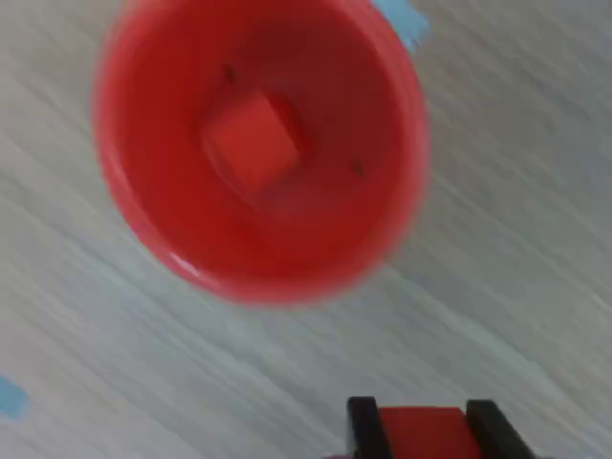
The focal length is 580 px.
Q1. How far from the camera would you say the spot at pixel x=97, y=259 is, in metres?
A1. 0.267

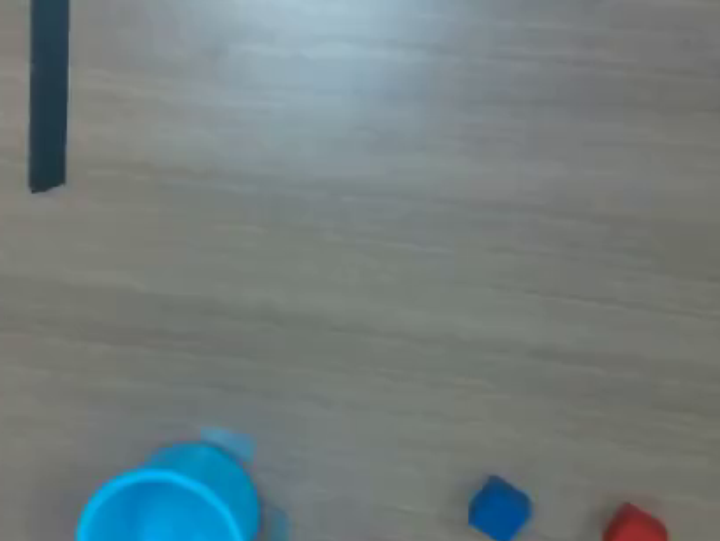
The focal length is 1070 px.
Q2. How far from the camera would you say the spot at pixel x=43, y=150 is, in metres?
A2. 0.634

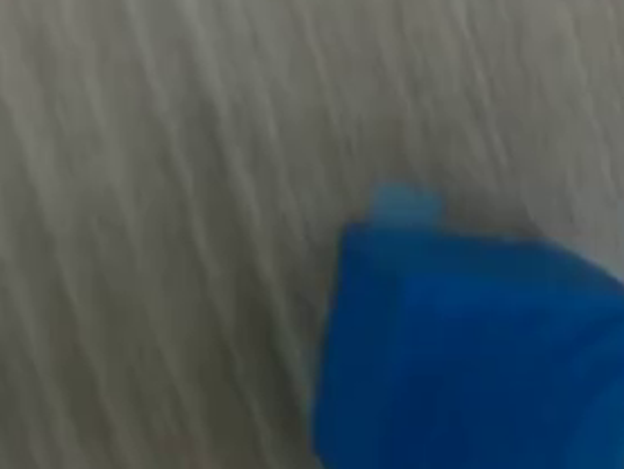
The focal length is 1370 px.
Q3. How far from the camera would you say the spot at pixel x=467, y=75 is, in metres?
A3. 0.151

